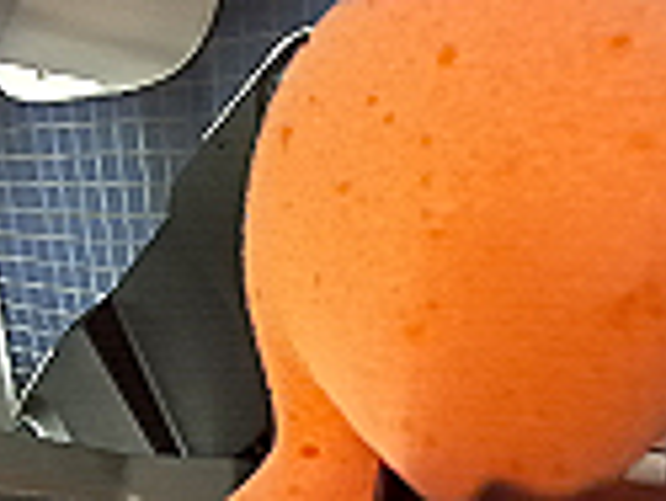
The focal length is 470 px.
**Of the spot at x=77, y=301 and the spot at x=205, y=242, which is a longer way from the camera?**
The spot at x=77, y=301.

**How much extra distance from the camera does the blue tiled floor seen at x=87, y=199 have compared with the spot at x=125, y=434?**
That's about 36.5 cm.

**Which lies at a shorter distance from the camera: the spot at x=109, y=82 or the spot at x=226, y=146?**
That would be the spot at x=226, y=146.

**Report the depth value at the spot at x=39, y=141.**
89.5 cm.

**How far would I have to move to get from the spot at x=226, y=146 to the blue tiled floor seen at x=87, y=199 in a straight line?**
Best guess: 60.2 cm.

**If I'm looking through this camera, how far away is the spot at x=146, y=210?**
I'd estimate 81.0 cm.

